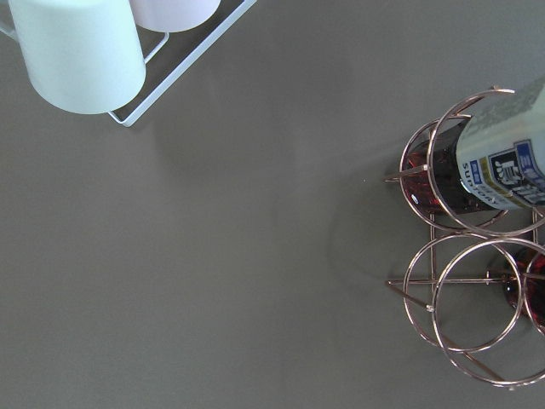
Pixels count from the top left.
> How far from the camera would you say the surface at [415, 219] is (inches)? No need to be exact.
14
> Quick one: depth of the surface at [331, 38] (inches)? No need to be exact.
14
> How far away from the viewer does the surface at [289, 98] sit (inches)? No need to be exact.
14
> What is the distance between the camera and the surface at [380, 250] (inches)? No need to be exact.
14
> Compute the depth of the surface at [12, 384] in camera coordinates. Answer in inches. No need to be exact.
14
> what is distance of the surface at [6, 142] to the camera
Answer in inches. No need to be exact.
14
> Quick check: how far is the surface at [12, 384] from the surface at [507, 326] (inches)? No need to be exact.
18
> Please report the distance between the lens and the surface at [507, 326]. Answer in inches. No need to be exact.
13
